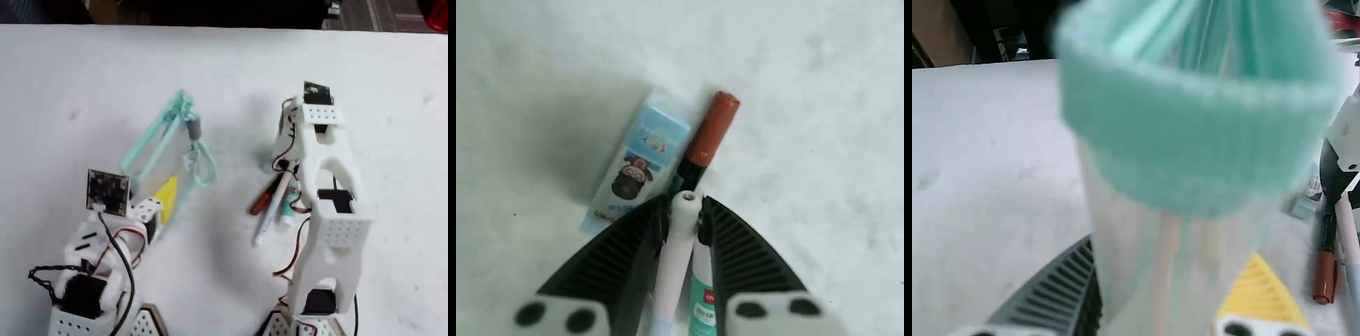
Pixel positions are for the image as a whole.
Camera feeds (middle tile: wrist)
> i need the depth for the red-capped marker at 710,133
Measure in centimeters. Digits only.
12.5
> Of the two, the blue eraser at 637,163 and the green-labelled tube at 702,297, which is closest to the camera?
blue eraser
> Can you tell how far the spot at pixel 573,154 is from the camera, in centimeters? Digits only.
13.5
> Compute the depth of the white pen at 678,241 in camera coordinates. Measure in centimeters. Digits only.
13.0
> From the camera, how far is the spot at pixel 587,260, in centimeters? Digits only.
9.6
